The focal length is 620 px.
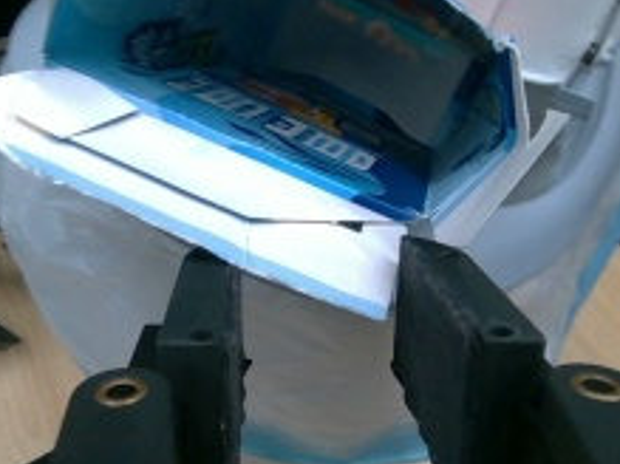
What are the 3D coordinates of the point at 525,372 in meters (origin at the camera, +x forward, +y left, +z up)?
(0.075, -0.026, -0.017)

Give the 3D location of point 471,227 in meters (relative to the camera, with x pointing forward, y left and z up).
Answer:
(0.144, -0.037, 0.001)

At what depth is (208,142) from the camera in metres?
0.153

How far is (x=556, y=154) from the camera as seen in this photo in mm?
213

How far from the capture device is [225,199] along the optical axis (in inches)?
4.89

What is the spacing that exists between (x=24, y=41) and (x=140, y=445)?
0.159 meters

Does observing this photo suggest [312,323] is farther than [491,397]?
Yes

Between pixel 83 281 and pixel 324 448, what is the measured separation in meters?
0.104

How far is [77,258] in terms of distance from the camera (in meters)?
0.177

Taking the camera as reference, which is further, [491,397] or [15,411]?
[15,411]

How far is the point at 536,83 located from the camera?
248 millimetres

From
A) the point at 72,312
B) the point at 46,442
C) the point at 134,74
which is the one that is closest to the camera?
the point at 134,74

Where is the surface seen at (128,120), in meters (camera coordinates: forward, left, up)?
(0.151, 0.045, 0.028)

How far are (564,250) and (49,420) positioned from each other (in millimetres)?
302

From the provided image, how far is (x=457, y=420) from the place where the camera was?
0.259 ft

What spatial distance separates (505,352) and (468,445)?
0.013 m

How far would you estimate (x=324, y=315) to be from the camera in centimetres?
15.1

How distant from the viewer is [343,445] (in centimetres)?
21.9

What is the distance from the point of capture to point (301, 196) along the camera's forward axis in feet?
0.461

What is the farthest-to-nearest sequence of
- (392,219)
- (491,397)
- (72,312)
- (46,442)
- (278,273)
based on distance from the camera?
1. (46,442)
2. (72,312)
3. (392,219)
4. (278,273)
5. (491,397)

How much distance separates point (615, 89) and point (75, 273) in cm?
18.6

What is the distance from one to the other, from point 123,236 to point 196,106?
1.63 inches

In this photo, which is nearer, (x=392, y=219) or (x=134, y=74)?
(x=392, y=219)
